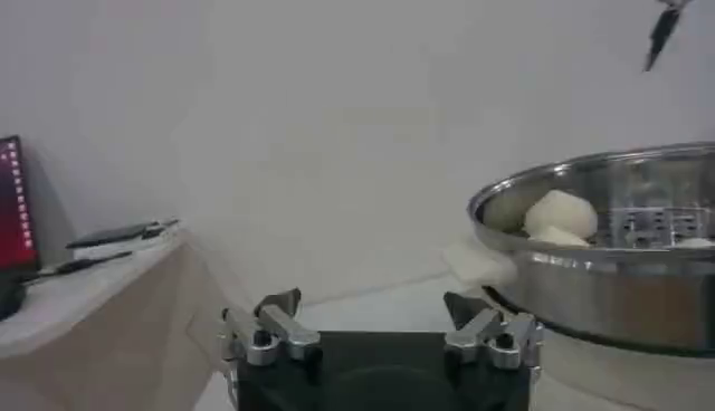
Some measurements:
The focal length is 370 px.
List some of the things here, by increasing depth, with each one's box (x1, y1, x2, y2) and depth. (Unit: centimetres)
1. metal steamer pot: [468, 143, 715, 356], 23.0 cm
2. white steamed bun: [524, 190, 598, 239], 41.3 cm
3. black electronic device: [66, 219, 179, 250], 66.6 cm

